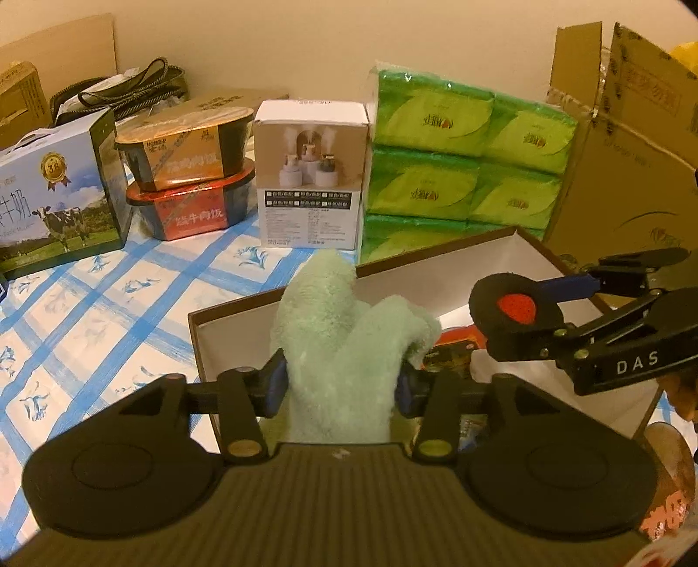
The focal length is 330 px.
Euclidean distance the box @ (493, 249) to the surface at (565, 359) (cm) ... 22.1
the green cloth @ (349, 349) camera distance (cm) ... 11.5
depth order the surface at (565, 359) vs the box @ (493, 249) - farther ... box @ (493, 249)
